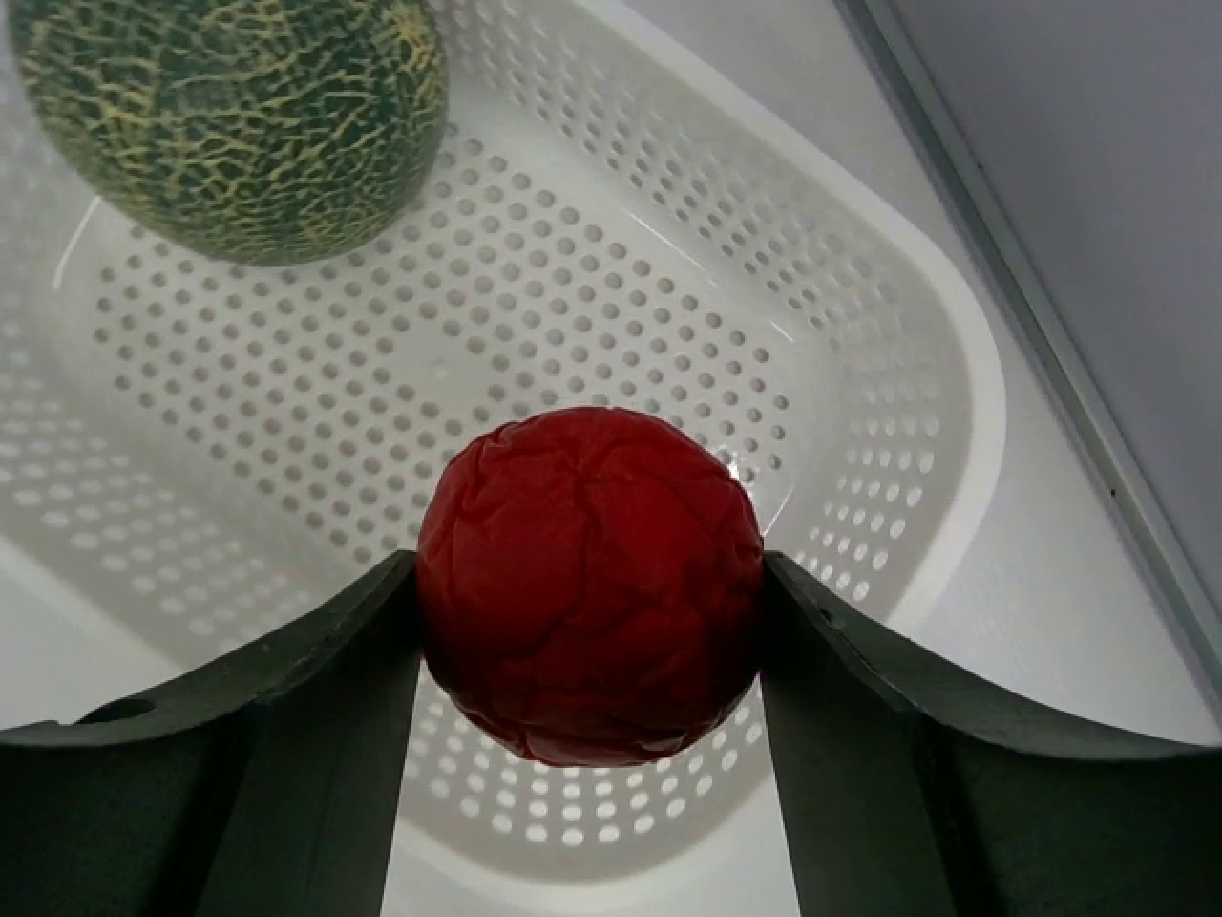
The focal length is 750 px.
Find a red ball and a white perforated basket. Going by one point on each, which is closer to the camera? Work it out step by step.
Red ball: at (590, 574), depth: about 11.4 cm
White perforated basket: at (842, 381), depth: about 28.9 cm
Compare the depths: 11.4 < 28.9
Answer: red ball
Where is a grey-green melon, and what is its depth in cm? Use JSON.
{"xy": [230, 106], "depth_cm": 19.1}
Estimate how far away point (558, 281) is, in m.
0.300
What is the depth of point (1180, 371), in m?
0.280
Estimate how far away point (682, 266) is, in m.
0.299
